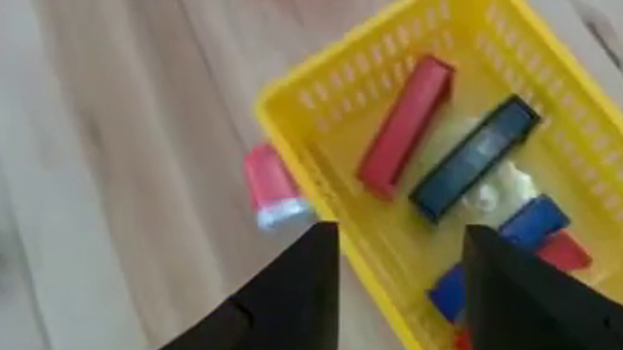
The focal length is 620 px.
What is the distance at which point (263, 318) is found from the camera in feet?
0.233

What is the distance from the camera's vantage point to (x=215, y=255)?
298 millimetres

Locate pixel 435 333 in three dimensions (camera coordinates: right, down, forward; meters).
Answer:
(0.054, 0.068, 0.266)

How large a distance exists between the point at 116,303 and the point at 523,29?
0.223 metres

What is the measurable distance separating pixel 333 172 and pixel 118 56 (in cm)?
13.4

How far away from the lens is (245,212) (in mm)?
300

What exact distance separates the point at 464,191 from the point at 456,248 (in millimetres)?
34

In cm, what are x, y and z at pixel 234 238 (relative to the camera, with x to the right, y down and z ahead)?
(-3.6, 3.0, 29.8)

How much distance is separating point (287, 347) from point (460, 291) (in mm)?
201

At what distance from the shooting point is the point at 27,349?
30.5cm

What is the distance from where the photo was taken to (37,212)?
0.320 metres

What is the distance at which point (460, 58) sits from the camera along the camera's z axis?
29.4 centimetres

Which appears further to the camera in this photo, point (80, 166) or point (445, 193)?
point (80, 166)

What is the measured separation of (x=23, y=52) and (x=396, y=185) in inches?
8.53

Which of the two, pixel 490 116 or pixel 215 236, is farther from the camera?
pixel 215 236

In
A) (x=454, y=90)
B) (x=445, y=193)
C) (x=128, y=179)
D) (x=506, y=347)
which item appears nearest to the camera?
(x=506, y=347)

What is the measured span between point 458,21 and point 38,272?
236 millimetres

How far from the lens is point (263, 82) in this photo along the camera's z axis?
313 mm

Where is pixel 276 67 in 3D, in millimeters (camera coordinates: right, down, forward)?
(-17, -55, 313)

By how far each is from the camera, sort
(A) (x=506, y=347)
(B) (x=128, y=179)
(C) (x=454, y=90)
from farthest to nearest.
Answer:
(B) (x=128, y=179) → (C) (x=454, y=90) → (A) (x=506, y=347)

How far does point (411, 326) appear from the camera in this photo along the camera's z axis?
9.19 inches

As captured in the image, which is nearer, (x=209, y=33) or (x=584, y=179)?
(x=584, y=179)

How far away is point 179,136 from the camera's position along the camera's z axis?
1.032 ft
